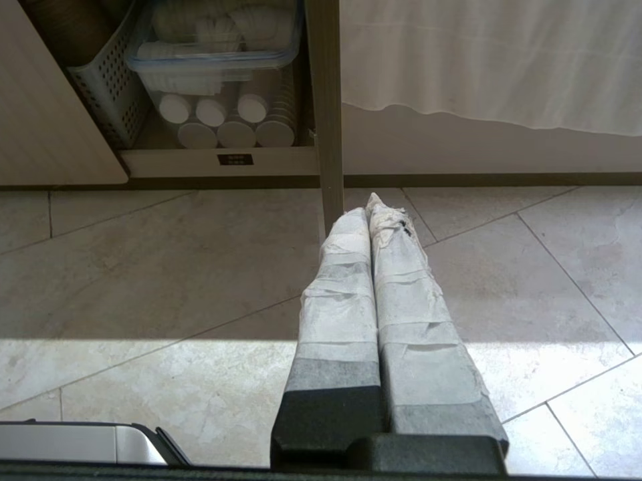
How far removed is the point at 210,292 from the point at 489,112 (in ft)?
1.99

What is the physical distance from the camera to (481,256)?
32.94 inches

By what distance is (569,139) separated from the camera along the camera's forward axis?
0.80m

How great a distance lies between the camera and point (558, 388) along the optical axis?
69.0cm

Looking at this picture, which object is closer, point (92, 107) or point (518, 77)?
point (518, 77)

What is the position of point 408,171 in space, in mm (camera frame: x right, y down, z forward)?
(185, -145, 900)

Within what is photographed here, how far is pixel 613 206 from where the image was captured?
0.89 metres

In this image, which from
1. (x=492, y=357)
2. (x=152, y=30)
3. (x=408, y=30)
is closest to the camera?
(x=408, y=30)

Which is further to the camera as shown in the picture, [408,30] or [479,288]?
[479,288]

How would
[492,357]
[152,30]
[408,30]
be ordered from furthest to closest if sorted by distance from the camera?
[152,30] → [492,357] → [408,30]

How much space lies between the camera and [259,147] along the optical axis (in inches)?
34.20

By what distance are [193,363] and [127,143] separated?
500 millimetres

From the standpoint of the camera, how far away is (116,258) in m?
0.89

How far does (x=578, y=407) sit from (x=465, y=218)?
399 mm

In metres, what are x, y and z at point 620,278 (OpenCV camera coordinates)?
(0.569, 0.073, 0.795)

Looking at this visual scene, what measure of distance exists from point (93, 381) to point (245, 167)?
48.4 cm

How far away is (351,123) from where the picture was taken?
2.600 ft

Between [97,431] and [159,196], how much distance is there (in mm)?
623

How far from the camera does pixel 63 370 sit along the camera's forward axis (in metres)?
0.76

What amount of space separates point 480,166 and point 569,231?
22.4 centimetres

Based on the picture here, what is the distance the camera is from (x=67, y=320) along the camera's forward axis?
32.08 inches

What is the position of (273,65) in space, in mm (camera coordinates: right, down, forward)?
(-78, -293, 723)

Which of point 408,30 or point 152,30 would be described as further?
point 152,30
